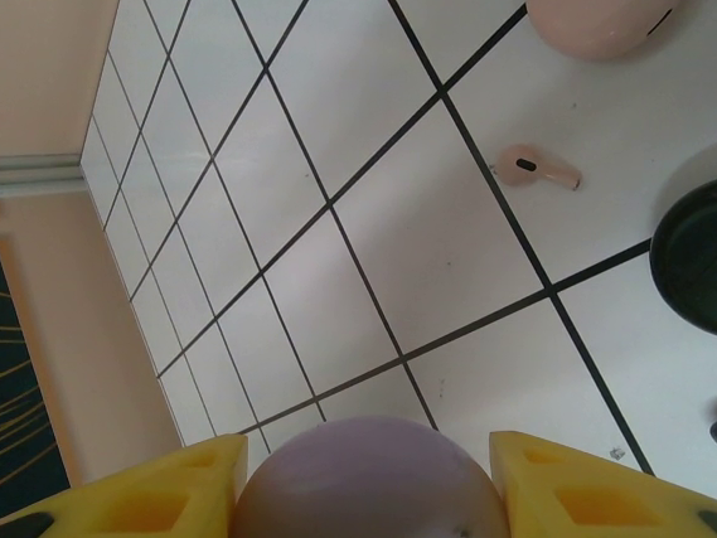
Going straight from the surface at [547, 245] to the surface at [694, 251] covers 5.9cm.
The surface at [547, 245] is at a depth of 20.3cm.
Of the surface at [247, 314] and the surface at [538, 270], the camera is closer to the surface at [538, 270].
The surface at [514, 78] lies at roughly 19.9cm from the camera.
